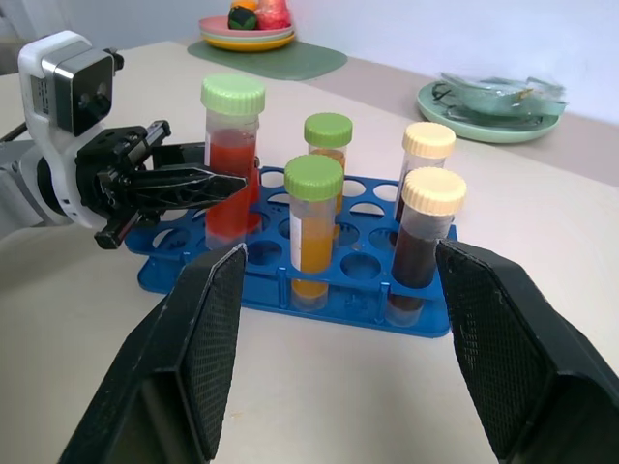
Depth-wise, pixel (x=407, y=69) or the blue rack at (x=348, y=310): which comes first?
the blue rack at (x=348, y=310)
What is the distance between the camera and pixel (x=310, y=387)? In mm, please.
roughly 236 mm
Looking at this photo, what's the depth of pixel (x=311, y=187)? In mm, please.
roughly 216 mm
Pixel (x=246, y=50) vs pixel (x=508, y=371), which is nearer the lens?
pixel (x=508, y=371)
